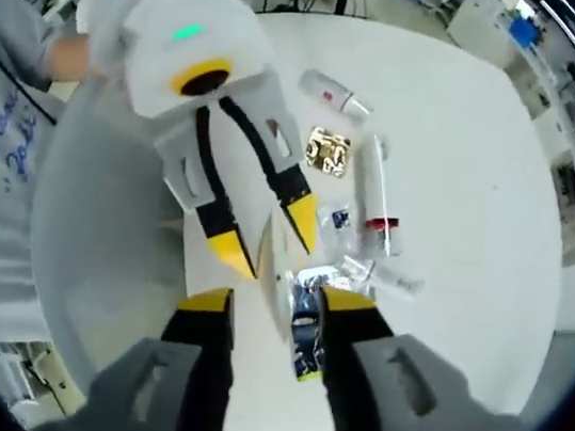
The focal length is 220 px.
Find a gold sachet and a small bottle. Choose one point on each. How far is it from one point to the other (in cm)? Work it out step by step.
Gold sachet: at (329, 152), depth ≈ 31.1 cm
Small bottle: at (332, 95), depth ≈ 32.2 cm
Offset in the image plane ≈ 9.5 cm
Depth offset = 32.2 − 31.1 = 1.1 cm
Total distance = √(offset in the image plane² + depth offset²) = √(9.5² + 1.1²) = 9.6 cm
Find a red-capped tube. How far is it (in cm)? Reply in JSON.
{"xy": [379, 195], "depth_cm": 26.8}
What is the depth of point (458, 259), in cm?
26.4
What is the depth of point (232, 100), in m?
0.127
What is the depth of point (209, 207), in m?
0.139
